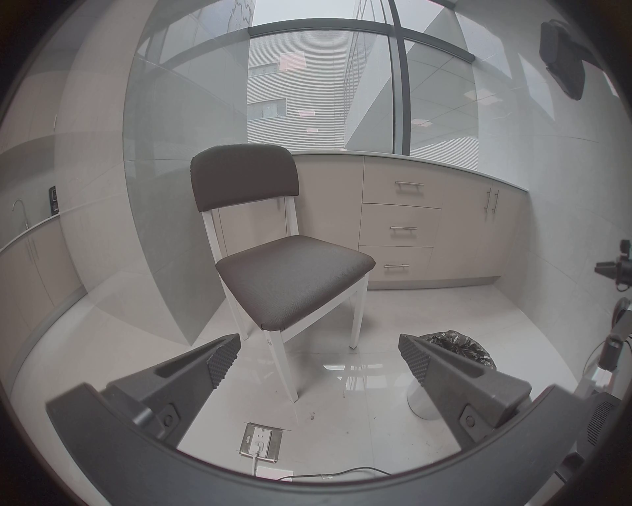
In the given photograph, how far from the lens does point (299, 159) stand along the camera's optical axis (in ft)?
2.380

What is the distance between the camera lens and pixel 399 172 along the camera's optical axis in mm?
719

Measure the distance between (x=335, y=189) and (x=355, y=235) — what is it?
9.94 inches

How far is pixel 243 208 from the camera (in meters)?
0.836

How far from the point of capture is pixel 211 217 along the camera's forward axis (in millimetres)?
495

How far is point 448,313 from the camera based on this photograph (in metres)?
0.823

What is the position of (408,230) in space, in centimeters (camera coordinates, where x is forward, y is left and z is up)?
(84.0, -49.2, 12.5)

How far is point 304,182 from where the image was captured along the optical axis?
2.522ft

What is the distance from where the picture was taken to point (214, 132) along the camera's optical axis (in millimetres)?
740

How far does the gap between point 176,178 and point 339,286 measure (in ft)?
2.499

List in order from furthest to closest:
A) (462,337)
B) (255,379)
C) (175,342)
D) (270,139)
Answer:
(270,139) > (175,342) > (255,379) > (462,337)

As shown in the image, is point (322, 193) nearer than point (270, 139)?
Yes

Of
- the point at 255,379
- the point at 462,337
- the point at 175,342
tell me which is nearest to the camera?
the point at 462,337

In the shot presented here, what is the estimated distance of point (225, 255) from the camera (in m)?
0.951

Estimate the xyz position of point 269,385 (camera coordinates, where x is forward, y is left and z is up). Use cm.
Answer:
(53.3, 17.5, -49.4)

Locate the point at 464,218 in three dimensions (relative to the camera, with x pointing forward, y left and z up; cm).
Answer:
(78.0, -85.1, 20.0)

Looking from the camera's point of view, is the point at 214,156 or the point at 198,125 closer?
the point at 214,156

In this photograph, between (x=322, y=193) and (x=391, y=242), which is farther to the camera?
(x=391, y=242)

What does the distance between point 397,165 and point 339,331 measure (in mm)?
845

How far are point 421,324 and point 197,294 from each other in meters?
1.165

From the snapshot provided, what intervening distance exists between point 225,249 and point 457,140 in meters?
1.894

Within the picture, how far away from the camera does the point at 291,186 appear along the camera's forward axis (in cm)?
64.5

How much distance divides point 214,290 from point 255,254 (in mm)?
567
